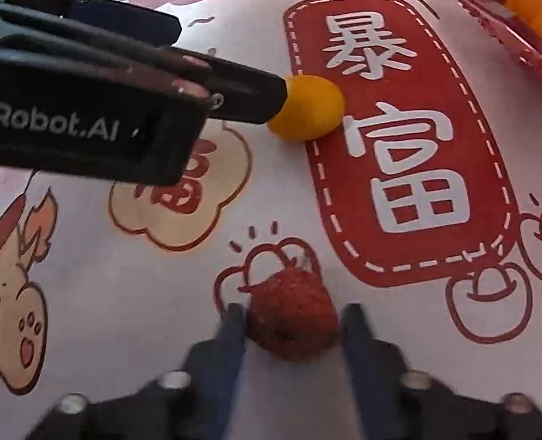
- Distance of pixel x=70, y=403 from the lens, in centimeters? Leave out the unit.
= 6.5
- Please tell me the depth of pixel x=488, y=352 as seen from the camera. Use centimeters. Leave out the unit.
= 11.0
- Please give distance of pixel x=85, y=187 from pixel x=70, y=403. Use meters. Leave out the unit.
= 0.148
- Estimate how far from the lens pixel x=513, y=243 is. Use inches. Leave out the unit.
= 4.9
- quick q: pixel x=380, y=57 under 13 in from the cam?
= yep
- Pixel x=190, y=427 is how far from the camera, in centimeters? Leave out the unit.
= 6.6
